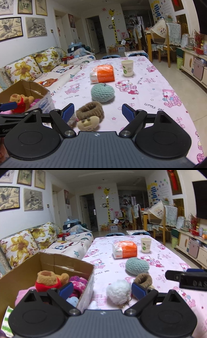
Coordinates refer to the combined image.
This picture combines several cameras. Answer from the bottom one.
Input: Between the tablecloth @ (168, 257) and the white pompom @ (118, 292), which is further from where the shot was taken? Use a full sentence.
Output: Of the two, the white pompom @ (118, 292) and the tablecloth @ (168, 257), the farther is the tablecloth.
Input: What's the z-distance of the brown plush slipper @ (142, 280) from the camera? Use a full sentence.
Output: The range from the camera to the brown plush slipper @ (142, 280) is 27.0 centimetres.
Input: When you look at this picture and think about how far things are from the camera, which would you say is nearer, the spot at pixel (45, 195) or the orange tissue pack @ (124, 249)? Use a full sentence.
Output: In the depth comparison of the spot at pixel (45, 195) and the orange tissue pack @ (124, 249), the closer one is the orange tissue pack @ (124, 249).
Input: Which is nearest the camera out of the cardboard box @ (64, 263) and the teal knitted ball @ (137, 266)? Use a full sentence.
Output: Of the cardboard box @ (64, 263) and the teal knitted ball @ (137, 266), the camera is closer to the cardboard box.
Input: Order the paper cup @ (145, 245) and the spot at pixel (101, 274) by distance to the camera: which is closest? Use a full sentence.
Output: When the paper cup @ (145, 245) and the spot at pixel (101, 274) are compared by distance to the camera, the closer is the spot at pixel (101, 274).
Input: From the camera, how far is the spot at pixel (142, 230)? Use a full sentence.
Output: Seen from the camera, the spot at pixel (142, 230) lies at a depth of 112.8 centimetres.
